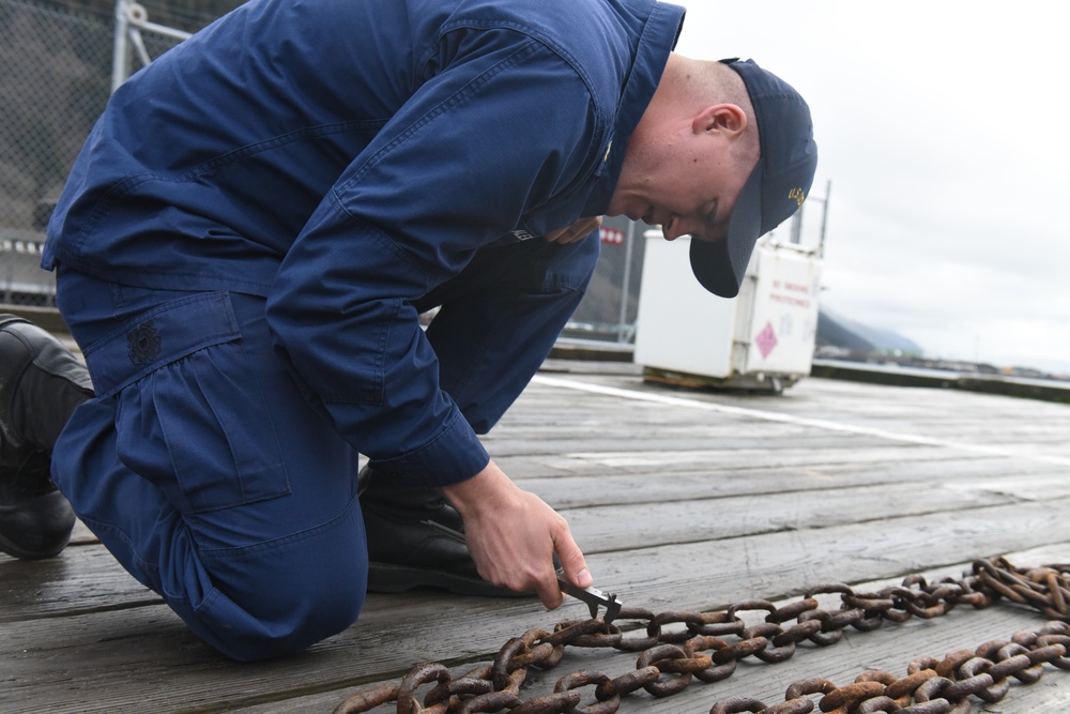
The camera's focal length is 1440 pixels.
Give me the width of the cargo pocket on pant leg, please. Use m. Reply in plain English. -> In reality, the cargo pocket on pant leg is 0.20 m wide.
Can you tell how far the navy baseball cap is from the camera? Use m. Reply in plain English. -> The depth of the navy baseball cap is 1.54 m.
camera to the cargo pocket on pant leg distance pls
Use m. Reply in plain English. -> From the viewpoint of this photo, the cargo pocket on pant leg is 1.38 m away.
